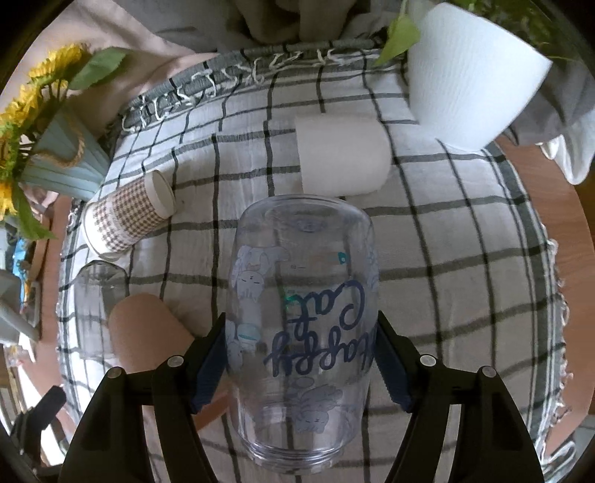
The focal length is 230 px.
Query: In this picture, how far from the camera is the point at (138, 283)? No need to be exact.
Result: 19 cm.
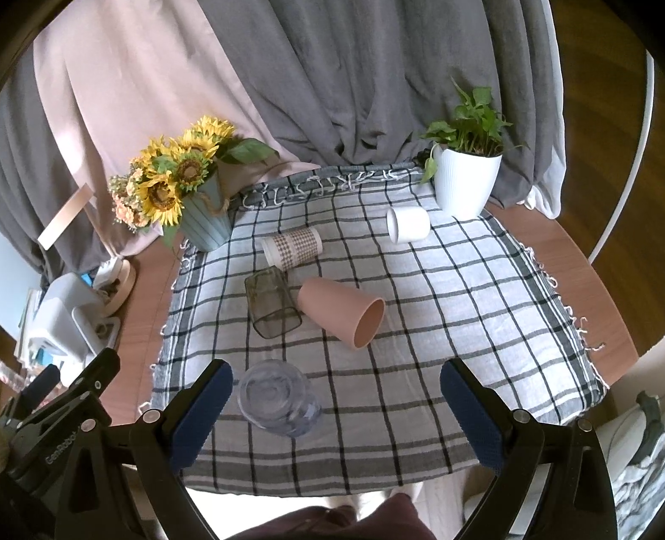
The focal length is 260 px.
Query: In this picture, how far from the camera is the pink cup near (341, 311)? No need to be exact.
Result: 31 cm.
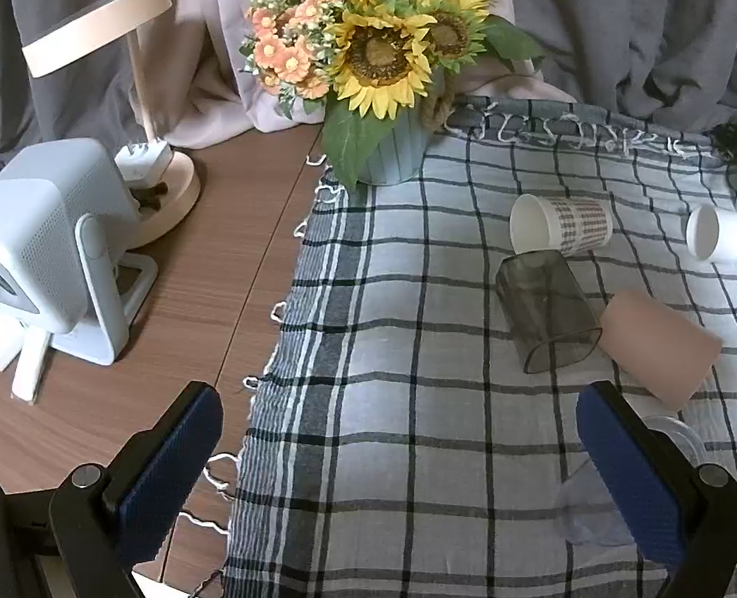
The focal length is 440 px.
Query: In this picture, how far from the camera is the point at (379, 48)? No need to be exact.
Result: 31 cm.
